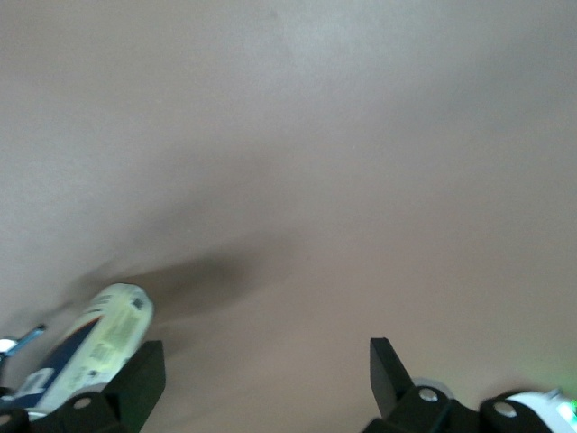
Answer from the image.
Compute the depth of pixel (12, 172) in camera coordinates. 396 millimeters
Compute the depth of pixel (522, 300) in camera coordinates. 523 millimeters
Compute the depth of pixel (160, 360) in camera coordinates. 148 millimeters
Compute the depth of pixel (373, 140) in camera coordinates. 427 millimeters
